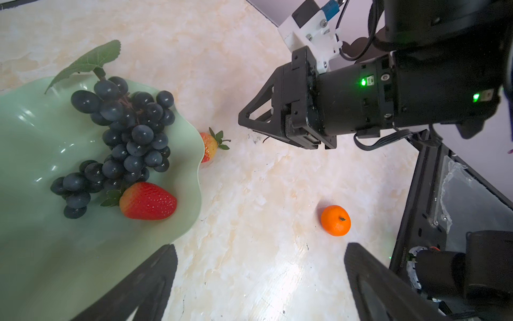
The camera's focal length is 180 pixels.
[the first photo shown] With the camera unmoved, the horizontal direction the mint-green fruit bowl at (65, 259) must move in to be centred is right.
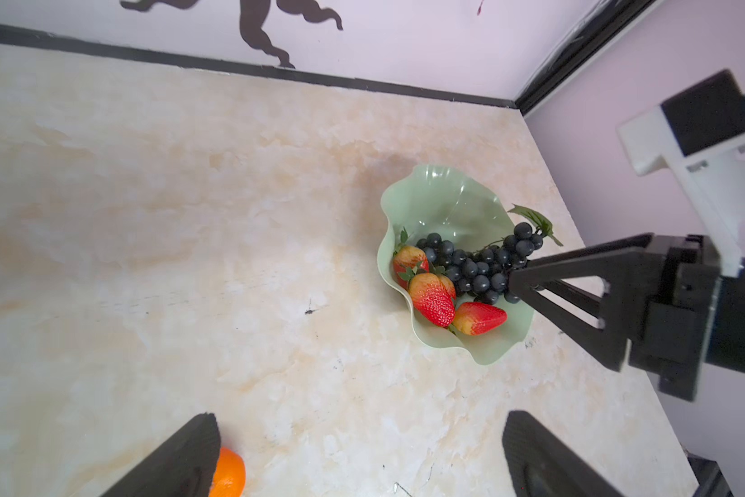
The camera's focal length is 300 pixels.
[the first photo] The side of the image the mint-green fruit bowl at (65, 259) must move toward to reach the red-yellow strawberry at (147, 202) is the right.
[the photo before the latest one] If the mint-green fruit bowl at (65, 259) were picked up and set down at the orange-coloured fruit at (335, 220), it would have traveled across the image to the right.
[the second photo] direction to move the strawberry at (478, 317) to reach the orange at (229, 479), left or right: left
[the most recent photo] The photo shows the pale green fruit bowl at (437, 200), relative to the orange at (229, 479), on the right.
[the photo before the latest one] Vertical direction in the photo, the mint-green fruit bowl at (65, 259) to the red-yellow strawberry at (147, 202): up.
